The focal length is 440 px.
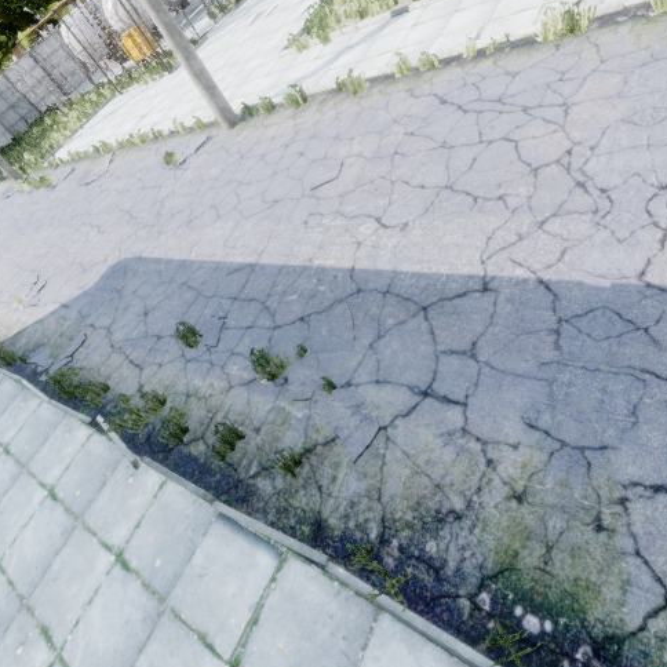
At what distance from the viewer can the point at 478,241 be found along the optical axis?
17.9 feet

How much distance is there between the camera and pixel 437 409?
4.42 metres

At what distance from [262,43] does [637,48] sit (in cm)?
1351

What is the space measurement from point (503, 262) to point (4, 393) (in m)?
9.40

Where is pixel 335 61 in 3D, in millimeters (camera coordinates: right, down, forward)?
(31, -7140, 11250)

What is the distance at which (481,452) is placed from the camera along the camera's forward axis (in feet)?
13.2

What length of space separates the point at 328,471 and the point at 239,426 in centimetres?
141

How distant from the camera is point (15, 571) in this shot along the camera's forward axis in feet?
18.1

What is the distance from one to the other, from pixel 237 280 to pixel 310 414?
10.3 ft

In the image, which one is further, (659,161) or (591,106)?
(591,106)

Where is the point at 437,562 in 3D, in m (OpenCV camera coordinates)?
(0.81, 1.81, 3.67)

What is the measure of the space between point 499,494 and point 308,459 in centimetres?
186

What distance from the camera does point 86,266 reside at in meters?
10.5

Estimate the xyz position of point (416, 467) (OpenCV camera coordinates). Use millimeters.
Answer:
(746, 1220, 4174)

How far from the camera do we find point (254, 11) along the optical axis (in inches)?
784

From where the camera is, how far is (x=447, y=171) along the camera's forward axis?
21.4 ft

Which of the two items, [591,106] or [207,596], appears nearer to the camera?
[207,596]

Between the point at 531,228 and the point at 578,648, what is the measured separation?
397 centimetres

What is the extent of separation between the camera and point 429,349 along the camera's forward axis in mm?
4861

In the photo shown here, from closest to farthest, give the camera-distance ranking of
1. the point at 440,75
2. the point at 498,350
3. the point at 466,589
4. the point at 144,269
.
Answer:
the point at 466,589 < the point at 498,350 < the point at 440,75 < the point at 144,269

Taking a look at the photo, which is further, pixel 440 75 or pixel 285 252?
pixel 440 75

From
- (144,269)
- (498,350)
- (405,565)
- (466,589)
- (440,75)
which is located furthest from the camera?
(144,269)

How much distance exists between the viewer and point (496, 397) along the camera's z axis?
4244 mm
